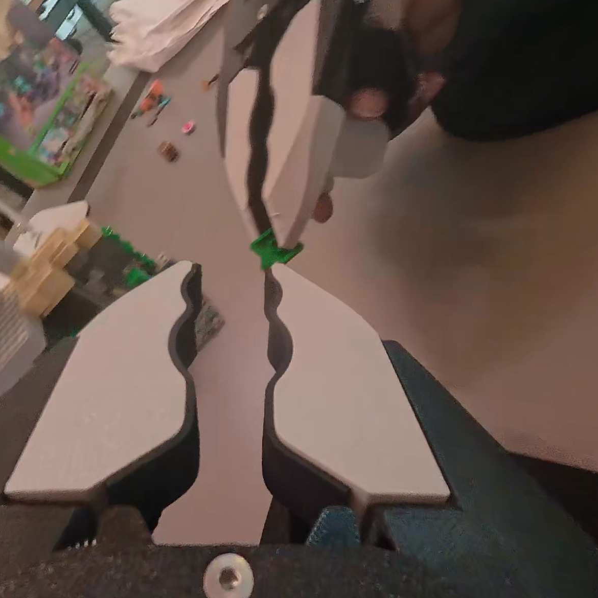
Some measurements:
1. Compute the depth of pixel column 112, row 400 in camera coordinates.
Somewhere near 7.3 cm.
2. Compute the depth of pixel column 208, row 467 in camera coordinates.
Somewhere near 24.3 cm.
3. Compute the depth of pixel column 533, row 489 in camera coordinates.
Somewhere near 7.1 cm.
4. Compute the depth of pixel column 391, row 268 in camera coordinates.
Somewhere near 25.2 cm.
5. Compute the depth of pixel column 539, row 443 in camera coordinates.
Somewhere near 18.4 cm.
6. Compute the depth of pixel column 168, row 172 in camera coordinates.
Somewhere near 42.8 cm.
